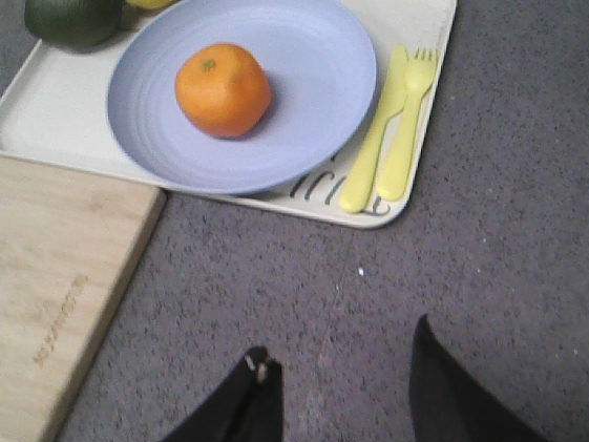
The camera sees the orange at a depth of 15.1 in.
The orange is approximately 2.7 in in width.
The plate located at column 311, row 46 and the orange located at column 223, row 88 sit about 4.9 in from each other.
